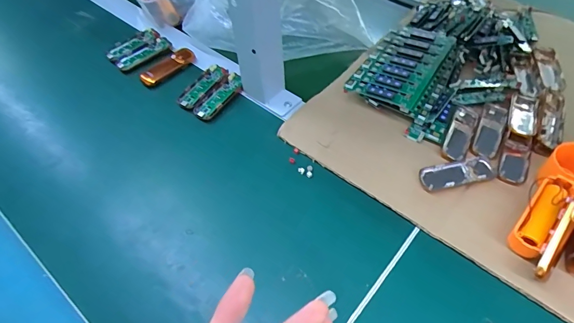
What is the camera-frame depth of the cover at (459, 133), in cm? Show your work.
Edge pixels: (469, 107), (450, 160)
True size across the line of sight ≈ 6.5 cm
Size in pixels = √((469 − 450)² + (160 − 107)²) = 56 px
Focal length ≈ 380 px
Distance = focal length × true size ÷ size in pixels = 380 × 6.5 ÷ 56 = 44.1 cm
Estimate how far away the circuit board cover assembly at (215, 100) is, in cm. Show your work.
Edge pixels: (198, 118), (240, 77)
True size across the line of sight ≈ 7.7 cm
Size in pixels = √((240 − 198)² + (118 − 77)²) = 59 px
Distance = focal length × true size ÷ size in pixels = 380 × 7.7 ÷ 59 = 49.6 cm
